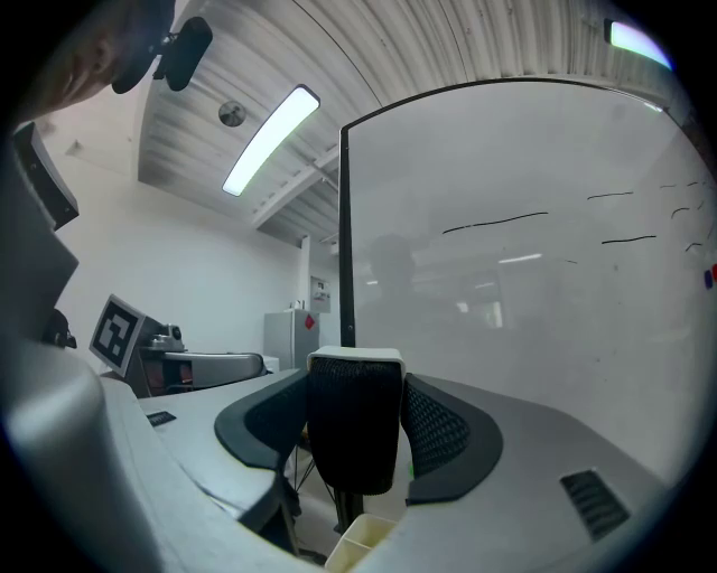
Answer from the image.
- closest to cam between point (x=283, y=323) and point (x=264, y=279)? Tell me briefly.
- Going with point (x=283, y=323).
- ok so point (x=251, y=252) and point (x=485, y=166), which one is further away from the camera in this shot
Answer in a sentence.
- I'd go with point (x=251, y=252).
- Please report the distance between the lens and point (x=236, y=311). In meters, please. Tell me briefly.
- Close to 2.1 m.
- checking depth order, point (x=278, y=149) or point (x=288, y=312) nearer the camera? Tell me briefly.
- Point (x=278, y=149), it seems.
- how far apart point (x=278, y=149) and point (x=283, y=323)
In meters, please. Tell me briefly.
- About 2.1 m, straight-line.
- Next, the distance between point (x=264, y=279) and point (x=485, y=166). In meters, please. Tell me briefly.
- About 2.9 m, straight-line.
